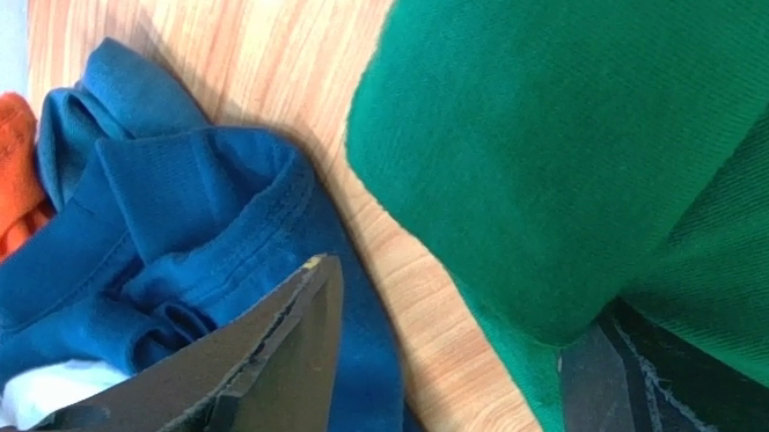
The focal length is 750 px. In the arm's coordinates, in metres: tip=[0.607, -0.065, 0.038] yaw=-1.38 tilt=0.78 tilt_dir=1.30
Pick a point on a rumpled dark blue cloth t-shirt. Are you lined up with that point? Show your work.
Rumpled dark blue cloth t-shirt: at (170, 227)
Going straight down, the gripper lands at: (504, 240)
Error right in the image ≈ -0.083 m
Error up in the image ≈ -0.020 m
Image right, in the arm's axes = (cos(yaw), sin(yaw)) = (cos(-1.38), sin(-1.38)) = (0.190, -0.982)
Image up, in the arm's axes = (-sin(yaw), cos(yaw)) = (0.982, 0.190)
Move = error right · image right + error up · image up = -0.083 · (0.190, -0.982) + (-0.020) · (0.982, 0.190) = (-0.035, 0.078) m
Goal = tip + move = (0.607, -0.065) + (-0.035, 0.078) = (0.572, 0.013) m
Length of the move = √((-0.035)² + 0.078²) = 0.085 m
Lined up (within 0.02 m)? 0.085 ≥ 0.02, so no
